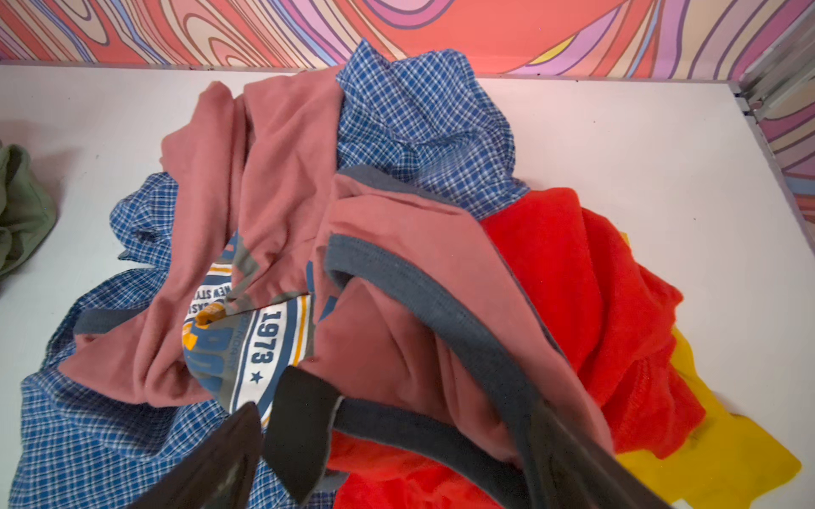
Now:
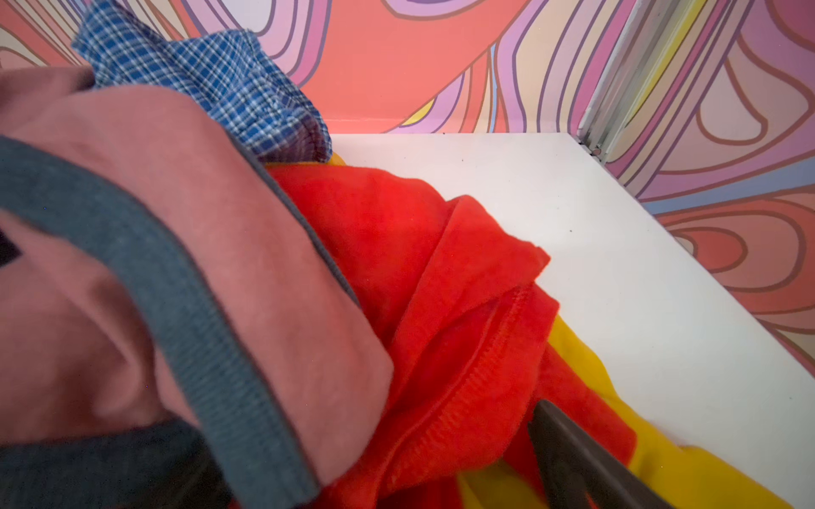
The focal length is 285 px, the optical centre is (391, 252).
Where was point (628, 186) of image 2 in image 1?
[780, 154]
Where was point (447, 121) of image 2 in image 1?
[582, 60]
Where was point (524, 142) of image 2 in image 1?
[673, 98]
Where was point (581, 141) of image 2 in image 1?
[740, 92]
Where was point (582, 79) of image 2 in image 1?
[780, 11]
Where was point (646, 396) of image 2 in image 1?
[715, 372]
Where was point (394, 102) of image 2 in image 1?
[527, 40]
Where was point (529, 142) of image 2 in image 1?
[679, 98]
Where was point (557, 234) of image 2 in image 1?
[678, 222]
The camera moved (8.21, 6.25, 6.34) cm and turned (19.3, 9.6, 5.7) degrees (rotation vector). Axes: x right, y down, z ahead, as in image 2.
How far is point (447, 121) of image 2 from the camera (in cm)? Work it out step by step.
Same point in image 1: (582, 60)
Lens distortion: small, but non-square pixels can throw off triangulation
Depth ≈ 40.9 cm
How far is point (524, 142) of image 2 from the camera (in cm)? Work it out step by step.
Same point in image 1: (673, 98)
Lens distortion: small, but non-square pixels can throw off triangulation
Depth ≈ 36.9 cm
